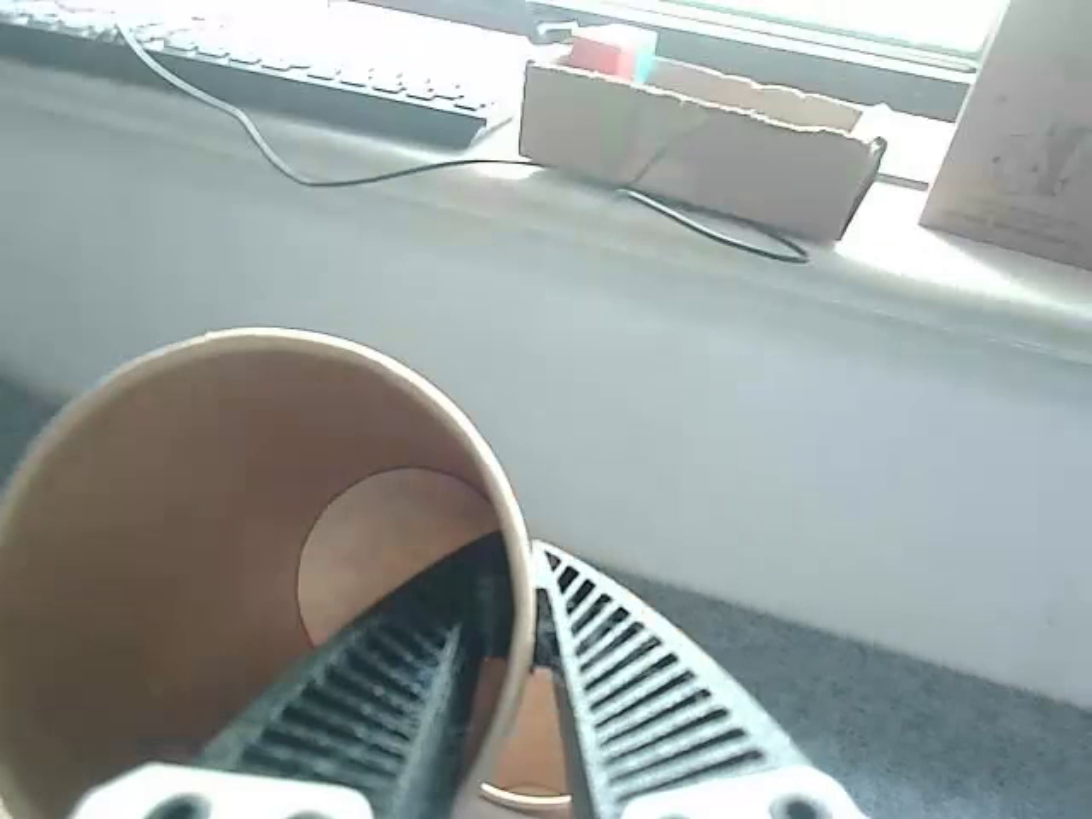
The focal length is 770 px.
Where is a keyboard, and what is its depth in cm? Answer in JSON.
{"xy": [350, 67], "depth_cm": 46.8}
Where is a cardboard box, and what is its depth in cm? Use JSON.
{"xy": [778, 157], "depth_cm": 37.5}
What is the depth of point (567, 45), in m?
0.43
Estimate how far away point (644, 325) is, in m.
0.47
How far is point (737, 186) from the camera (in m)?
0.39
